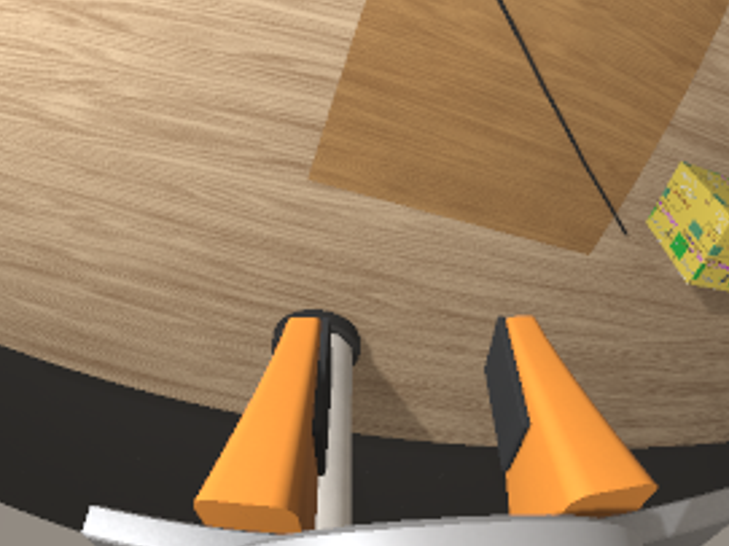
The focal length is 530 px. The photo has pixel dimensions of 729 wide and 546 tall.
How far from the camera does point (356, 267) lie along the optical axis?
1.577 ft

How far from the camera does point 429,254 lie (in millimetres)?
471

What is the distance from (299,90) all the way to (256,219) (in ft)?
0.413

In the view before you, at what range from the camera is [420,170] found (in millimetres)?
413

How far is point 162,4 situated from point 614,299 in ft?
1.664

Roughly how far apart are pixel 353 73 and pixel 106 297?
0.354 meters

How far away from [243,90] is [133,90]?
9.1 centimetres

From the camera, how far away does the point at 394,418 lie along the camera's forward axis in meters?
0.646

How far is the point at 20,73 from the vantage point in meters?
0.350

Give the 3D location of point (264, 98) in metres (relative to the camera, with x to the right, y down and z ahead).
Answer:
(-0.075, -0.129, 0.372)

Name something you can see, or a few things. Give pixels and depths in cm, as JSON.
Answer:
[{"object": "box", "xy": [727, 235], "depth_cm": 35.0}]

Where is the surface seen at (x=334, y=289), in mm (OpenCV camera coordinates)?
(-28, 15, 499)

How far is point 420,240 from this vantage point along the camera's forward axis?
461 mm

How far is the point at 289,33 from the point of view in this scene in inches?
13.34

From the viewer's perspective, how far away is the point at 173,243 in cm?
46.4
